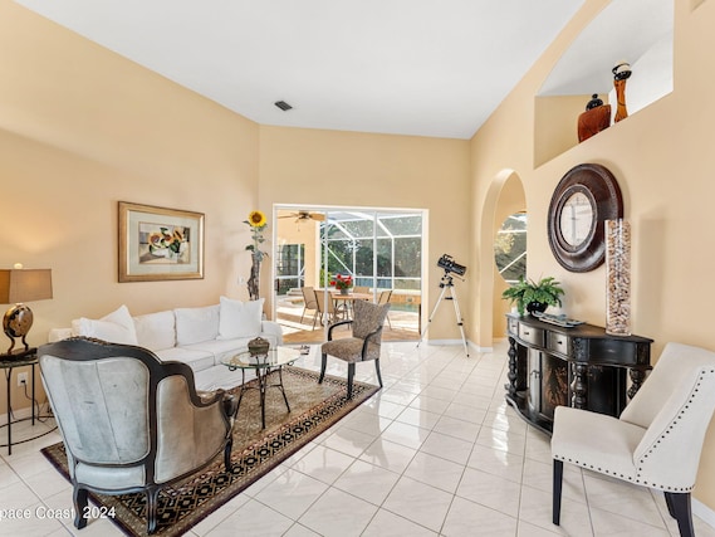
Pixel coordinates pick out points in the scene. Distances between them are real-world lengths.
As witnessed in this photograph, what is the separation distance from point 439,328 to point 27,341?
5.53 metres

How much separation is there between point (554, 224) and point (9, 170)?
17.3ft

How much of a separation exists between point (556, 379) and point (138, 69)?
557 centimetres

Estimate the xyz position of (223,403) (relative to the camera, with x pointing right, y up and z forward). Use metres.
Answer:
(-0.90, -0.89, 2.01)

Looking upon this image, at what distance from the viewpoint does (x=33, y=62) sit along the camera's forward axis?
9.15ft

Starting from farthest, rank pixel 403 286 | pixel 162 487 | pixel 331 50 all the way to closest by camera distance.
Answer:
pixel 403 286 → pixel 331 50 → pixel 162 487

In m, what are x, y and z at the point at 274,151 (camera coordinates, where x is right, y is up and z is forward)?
(-1.45, 2.02, 5.29)

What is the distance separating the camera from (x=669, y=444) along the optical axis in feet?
5.51

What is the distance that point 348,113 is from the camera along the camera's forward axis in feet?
16.1

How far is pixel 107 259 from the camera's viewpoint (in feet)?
11.0

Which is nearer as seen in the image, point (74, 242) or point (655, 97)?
point (74, 242)

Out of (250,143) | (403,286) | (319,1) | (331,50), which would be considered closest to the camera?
(319,1)

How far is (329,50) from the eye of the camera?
3.46m

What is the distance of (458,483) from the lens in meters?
2.15

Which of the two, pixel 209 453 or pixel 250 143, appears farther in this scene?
pixel 250 143

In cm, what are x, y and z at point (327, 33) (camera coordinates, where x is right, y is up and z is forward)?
(-32, 242, 319)

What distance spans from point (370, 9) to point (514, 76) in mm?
2170

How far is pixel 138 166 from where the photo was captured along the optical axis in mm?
3637

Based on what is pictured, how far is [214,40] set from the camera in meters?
3.27

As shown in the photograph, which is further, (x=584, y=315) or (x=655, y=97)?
(x=655, y=97)

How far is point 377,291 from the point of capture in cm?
592

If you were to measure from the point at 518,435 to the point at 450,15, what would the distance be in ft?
12.8

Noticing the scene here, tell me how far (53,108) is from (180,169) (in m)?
1.34
